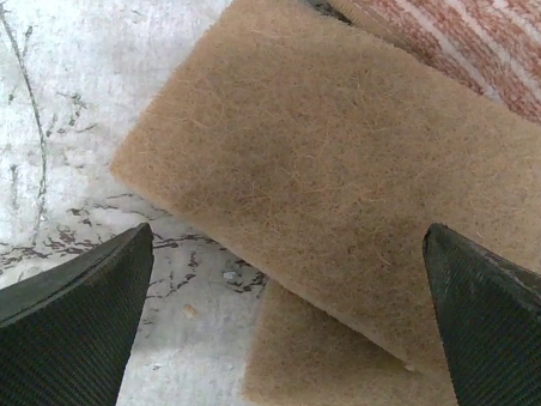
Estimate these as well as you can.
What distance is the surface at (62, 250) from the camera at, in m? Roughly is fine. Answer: 0.18 metres.
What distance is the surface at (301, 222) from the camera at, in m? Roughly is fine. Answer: 0.16 metres.
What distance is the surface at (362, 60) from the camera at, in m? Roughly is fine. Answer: 0.18 metres.
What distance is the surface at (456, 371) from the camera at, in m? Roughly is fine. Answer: 0.12 metres.
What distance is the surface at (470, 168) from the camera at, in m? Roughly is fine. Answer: 0.17 metres.
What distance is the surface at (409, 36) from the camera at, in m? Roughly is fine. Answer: 0.18 metres.
